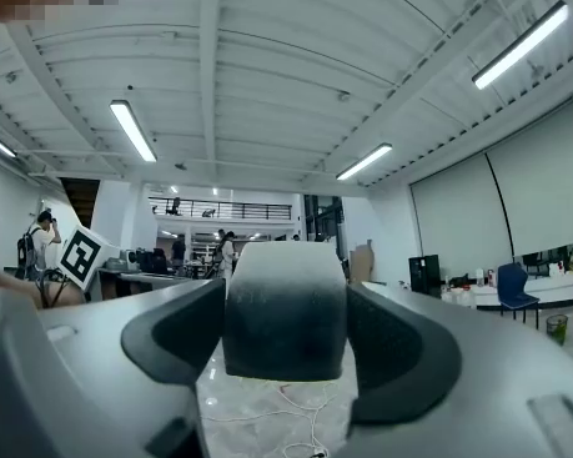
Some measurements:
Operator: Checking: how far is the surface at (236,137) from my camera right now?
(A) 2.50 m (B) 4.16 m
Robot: A
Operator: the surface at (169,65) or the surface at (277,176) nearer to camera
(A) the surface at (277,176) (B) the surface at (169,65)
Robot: B
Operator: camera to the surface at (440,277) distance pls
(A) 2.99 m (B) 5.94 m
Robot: A
